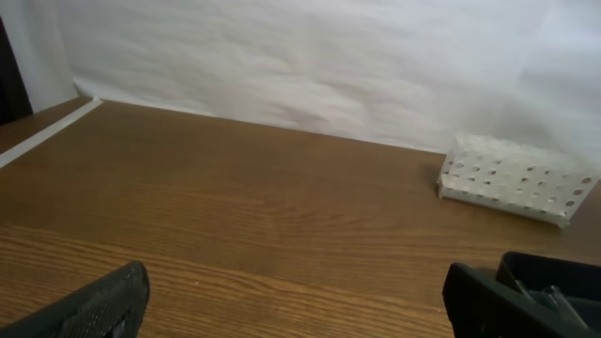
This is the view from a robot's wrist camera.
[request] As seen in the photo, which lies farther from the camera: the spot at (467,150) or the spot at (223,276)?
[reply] The spot at (467,150).
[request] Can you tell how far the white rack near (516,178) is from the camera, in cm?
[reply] 42.7 cm.
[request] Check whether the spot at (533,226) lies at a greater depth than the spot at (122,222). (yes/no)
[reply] Yes.
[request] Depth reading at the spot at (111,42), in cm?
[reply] 61.4 cm.
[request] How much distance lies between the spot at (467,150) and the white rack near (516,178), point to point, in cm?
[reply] 8.2 cm.
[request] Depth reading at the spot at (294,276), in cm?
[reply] 31.1 cm.
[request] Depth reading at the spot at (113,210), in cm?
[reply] 36.6 cm.
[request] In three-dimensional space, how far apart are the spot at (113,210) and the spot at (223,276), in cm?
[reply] 17.3 cm.
